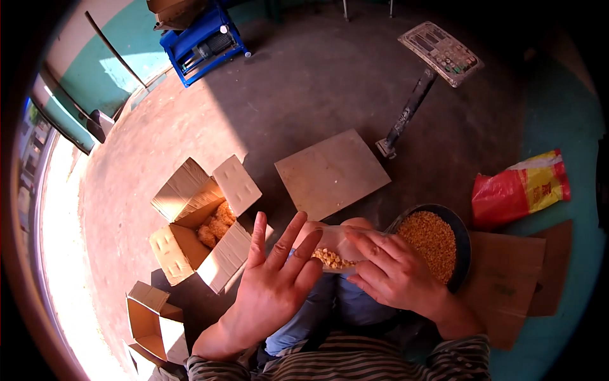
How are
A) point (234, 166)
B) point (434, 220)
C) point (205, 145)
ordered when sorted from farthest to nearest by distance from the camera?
1. point (205, 145)
2. point (234, 166)
3. point (434, 220)

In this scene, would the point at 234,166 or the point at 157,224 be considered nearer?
the point at 234,166

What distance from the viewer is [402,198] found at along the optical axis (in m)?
0.924

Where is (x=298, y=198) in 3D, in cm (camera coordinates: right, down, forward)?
(-7.0, 5.6, 79.2)

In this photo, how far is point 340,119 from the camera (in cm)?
104.3

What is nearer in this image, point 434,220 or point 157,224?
point 434,220

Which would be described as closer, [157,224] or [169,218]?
[169,218]

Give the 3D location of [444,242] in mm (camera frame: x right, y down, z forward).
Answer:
(456, 203, 563)

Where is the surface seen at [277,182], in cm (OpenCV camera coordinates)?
(-17.4, -1.2, 89.6)

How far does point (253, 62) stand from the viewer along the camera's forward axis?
132.4 centimetres

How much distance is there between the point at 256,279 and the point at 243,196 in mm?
511

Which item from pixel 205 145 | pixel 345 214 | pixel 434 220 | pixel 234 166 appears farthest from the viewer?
pixel 205 145

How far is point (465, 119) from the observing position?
1108 millimetres

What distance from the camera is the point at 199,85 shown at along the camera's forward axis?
4.124 feet

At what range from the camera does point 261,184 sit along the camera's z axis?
0.908 m

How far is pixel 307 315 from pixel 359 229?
245 millimetres

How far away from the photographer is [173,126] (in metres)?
1.078

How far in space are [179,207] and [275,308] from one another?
0.678 m

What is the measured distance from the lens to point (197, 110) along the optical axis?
3.703ft

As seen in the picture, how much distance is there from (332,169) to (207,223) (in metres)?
0.658

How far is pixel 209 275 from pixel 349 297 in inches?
19.11

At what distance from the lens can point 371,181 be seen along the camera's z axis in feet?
2.695

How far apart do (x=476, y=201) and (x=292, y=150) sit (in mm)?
1110
